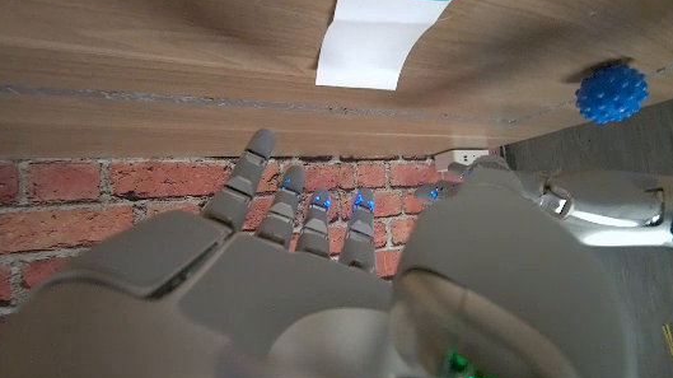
Prompt: Depth of the spot at pixel x=196, y=8 from the viewer in centimetres?
Response: 16.1 centimetres

Prompt: Which of these two is further from the camera: the spot at pixel x=618, y=5, the spot at pixel x=27, y=5?
Response: the spot at pixel x=618, y=5

Prompt: Who is nearer to the camera, the spot at pixel x=351, y=147 or the spot at pixel x=350, y=73?
Response: the spot at pixel x=350, y=73

Prompt: distance from camera to the spot at pixel x=464, y=131 in centimetres?
Response: 44.8 centimetres

Prompt: What is the depth value of the spot at pixel x=234, y=7 in centimetres?
Response: 16.3 centimetres

Prompt: Say how far the spot at pixel x=27, y=5 is from the spot at pixel x=234, y=7. (Unit: centimetres)
Response: 10.5 centimetres

